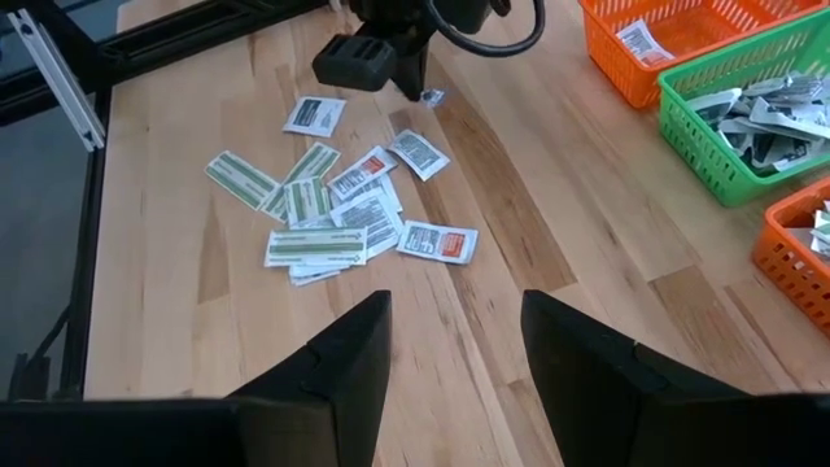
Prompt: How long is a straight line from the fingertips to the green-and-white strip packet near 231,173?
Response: About 38.3cm

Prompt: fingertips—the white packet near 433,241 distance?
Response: About 23.9cm

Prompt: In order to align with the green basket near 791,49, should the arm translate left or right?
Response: Right

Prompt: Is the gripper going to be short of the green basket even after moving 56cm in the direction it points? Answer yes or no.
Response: No

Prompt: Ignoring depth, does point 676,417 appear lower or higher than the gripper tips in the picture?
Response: Lower

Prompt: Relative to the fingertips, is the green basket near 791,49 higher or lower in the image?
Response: Higher

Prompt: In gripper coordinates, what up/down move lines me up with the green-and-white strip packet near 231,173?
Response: 3.5cm down

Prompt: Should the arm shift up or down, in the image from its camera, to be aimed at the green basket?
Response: Up

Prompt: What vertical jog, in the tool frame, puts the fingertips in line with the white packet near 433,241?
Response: 7.2cm down

